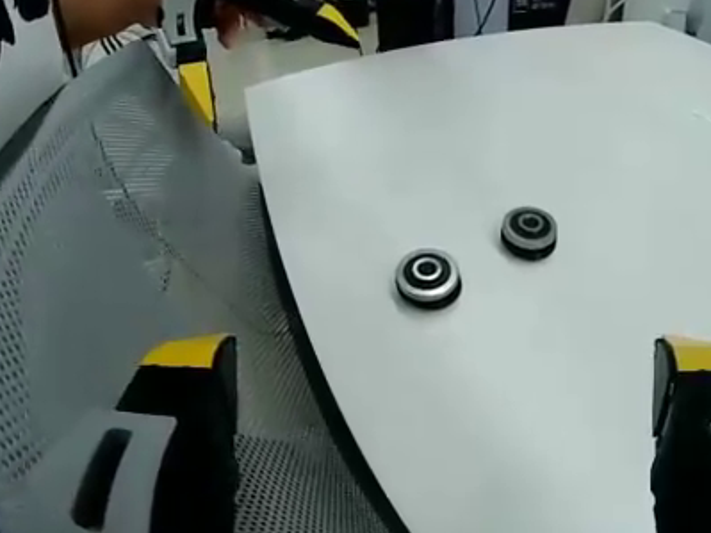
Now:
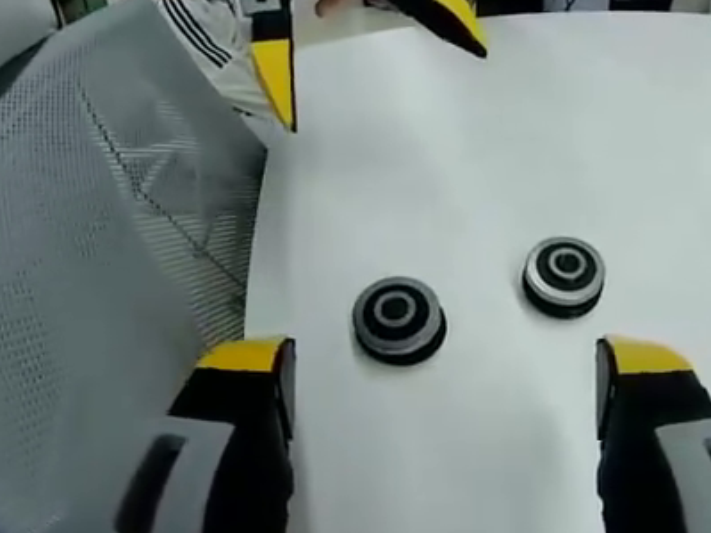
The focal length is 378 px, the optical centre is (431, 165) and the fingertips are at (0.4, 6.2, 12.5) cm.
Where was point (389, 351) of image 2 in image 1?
[428, 298]
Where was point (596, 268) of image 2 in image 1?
[550, 224]
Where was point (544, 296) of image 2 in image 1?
[518, 245]
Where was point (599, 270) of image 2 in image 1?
[552, 225]
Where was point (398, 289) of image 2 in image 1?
[424, 256]
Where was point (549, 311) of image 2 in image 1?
[523, 254]
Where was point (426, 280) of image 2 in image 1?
[433, 250]
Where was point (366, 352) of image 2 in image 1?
[408, 302]
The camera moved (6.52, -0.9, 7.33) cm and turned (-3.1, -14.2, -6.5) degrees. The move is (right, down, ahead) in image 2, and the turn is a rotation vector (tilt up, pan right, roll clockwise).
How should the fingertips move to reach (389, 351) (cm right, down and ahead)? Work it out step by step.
In image 1: (428, 298)
Lens distortion: noticeable, but triangulation still works here
Corrected for the turn = (428, 298) rotated by (3.1, 14.2, 6.5) degrees = (508, 282)
Shift in x = 508 - 389 = 119 px
Pixels from centre = 508 - 431 = 77 px
Depth = (focal length · move right - pixels from centre · move ahead) / shift = (378 · 6.52 - 77 · 7.33) / 119 = (2464.56 - 564.41) / 119 = 1900.15 / 119 = 16.0 cm
Right of the camera ≈ -1.9 cm
Down from the camera ≈ 8.7 cm
Offset = (right, down, depth) - fingertips = (-1.9, 8.7, 16.0) - (0.4, 6.2, 12.5) = (-2.3, 2.5, 3.5) cm
Would closing now pinch that exact spot? no
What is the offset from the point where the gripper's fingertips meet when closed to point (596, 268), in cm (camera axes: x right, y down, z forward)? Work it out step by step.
In image 1: (550, 224)
Lens distortion: too large to triangulate
Depth ≈ 17.3 cm
Right of the camera ≈ 8.3 cm
Down from the camera ≈ 5.2 cm
Offset = (right, down, depth) - fingertips = (8.3, 5.2, 17.3) - (0.4, 6.2, 12.5) = (7.9, -1.0, 4.8) cm
Would closing now pinch that exact spot? no
